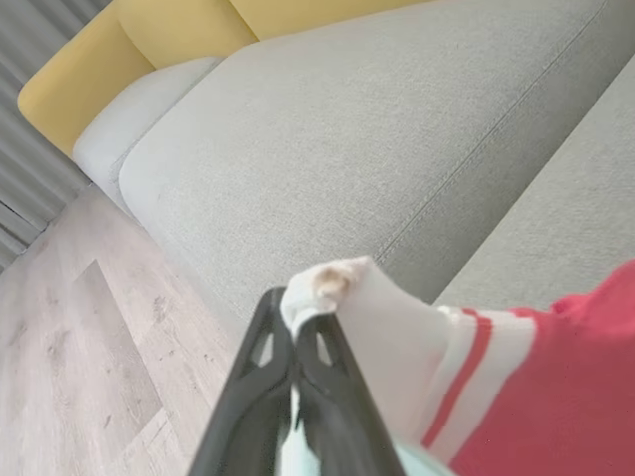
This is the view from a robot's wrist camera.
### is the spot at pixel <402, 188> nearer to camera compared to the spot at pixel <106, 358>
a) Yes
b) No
a

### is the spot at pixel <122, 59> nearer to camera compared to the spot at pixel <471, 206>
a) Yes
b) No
b

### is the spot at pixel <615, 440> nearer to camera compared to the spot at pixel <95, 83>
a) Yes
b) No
a

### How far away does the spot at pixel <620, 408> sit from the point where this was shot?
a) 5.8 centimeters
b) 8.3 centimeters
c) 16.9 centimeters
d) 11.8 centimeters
d

